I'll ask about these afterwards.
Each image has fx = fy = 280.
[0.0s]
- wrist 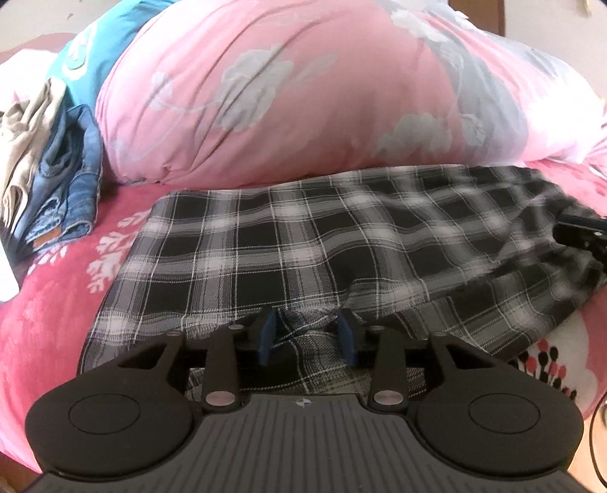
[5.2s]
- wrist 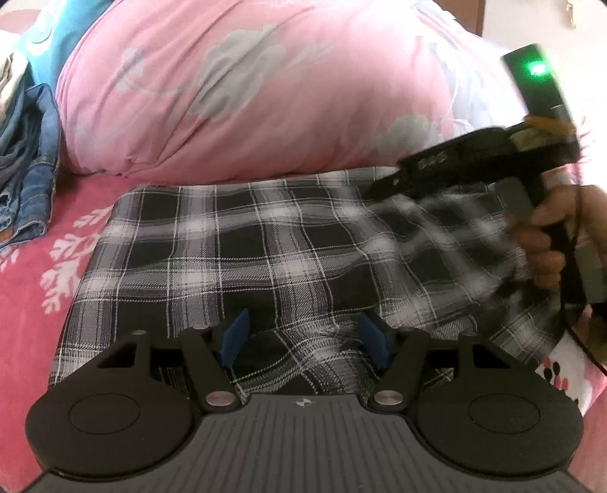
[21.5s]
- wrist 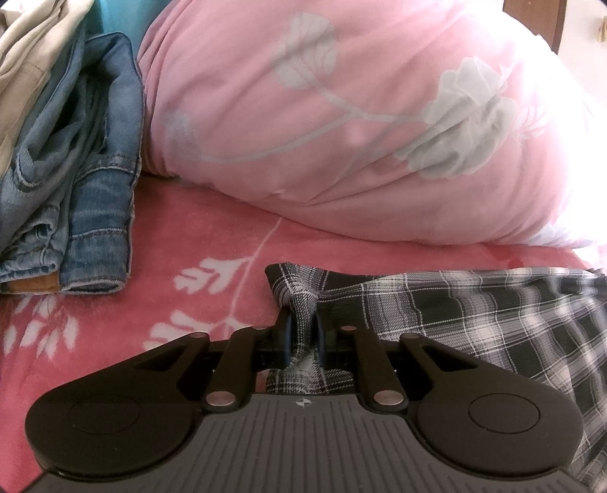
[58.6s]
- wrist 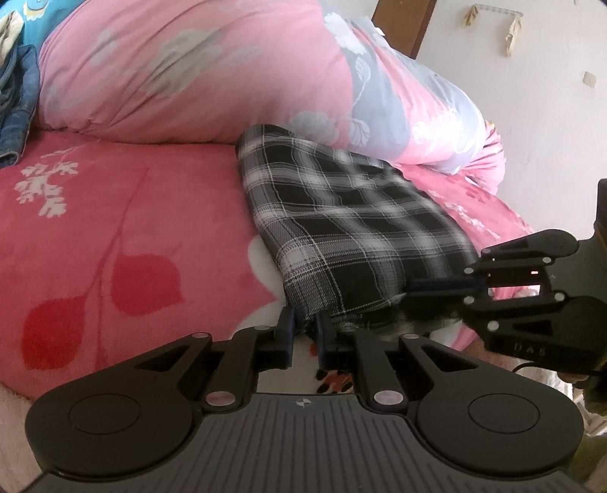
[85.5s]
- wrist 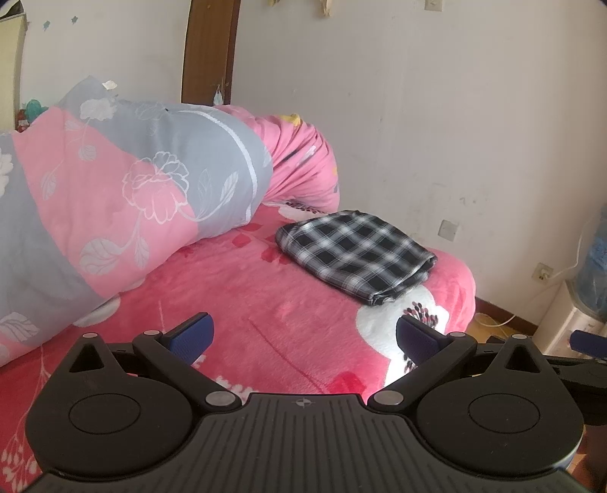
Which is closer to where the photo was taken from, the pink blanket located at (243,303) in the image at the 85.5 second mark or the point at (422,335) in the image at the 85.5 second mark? the point at (422,335) in the image at the 85.5 second mark
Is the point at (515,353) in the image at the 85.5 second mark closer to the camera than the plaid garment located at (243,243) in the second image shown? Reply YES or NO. YES
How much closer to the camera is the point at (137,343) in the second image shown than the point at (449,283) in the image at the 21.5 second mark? 4.2 in
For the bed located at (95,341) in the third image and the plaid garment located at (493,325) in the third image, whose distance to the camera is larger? the plaid garment
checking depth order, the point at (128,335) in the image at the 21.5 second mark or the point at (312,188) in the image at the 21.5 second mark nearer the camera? the point at (128,335) in the image at the 21.5 second mark
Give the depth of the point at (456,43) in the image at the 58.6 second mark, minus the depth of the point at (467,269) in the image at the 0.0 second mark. 48.5 in
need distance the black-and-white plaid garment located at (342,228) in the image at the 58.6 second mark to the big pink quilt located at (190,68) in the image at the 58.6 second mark approx. 10.6 in
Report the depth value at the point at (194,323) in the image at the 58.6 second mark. approx. 5.7 in
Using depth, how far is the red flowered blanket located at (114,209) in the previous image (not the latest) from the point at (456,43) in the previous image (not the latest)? approx. 89.2 in
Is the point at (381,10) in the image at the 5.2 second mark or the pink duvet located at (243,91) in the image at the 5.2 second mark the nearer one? the pink duvet located at (243,91) in the image at the 5.2 second mark
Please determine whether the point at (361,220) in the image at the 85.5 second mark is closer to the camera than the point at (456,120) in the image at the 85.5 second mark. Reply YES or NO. YES
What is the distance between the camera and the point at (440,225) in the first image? approx. 9.1 in
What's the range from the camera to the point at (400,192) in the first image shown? approx. 10.9 in
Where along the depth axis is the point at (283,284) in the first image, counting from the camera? approx. 7.3 in
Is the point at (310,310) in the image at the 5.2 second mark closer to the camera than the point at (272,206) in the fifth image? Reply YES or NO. YES
